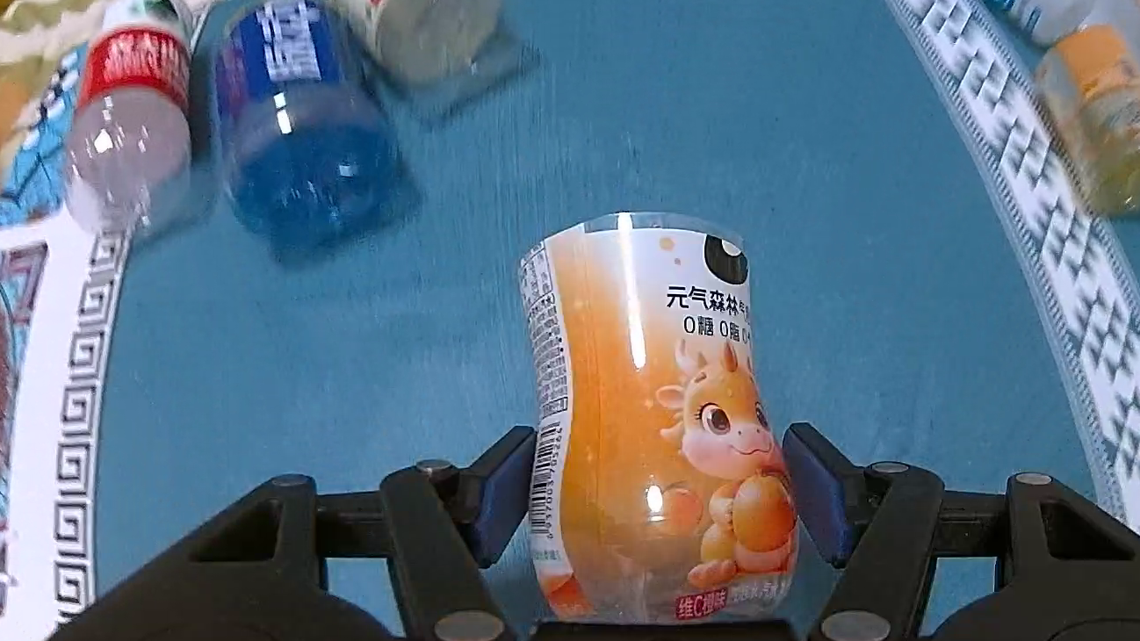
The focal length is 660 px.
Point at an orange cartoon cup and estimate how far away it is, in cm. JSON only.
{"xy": [659, 488], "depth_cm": 11.7}
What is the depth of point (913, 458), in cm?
21.3
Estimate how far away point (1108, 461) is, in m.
0.215
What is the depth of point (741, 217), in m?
0.252
